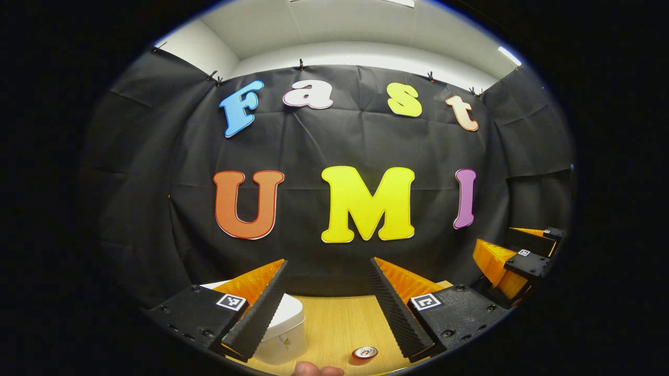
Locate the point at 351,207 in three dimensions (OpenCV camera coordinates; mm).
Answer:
(60, 59, 569)

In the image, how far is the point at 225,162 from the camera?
1.877ft

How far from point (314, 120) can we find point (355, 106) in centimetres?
19.1

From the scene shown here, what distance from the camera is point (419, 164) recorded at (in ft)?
1.938

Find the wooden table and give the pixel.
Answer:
(339, 324)

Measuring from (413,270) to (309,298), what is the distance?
45.2 centimetres

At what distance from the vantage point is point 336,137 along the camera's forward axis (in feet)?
1.978

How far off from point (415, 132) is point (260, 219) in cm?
74.0

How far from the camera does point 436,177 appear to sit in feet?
1.889

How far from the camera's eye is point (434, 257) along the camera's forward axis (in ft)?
1.834

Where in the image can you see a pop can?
(364, 353)

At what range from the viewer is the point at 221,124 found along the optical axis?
59.0cm

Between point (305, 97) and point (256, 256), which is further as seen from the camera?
point (305, 97)

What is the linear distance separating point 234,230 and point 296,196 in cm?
29.0

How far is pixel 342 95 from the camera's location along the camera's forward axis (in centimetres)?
62.8

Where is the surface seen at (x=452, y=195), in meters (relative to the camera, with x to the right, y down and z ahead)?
(0.489, 0.015, 0.564)

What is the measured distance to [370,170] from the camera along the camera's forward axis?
1.929 ft

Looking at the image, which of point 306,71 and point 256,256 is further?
point 306,71

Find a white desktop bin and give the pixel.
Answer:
[285,329]

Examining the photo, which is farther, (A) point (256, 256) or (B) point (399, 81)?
(B) point (399, 81)
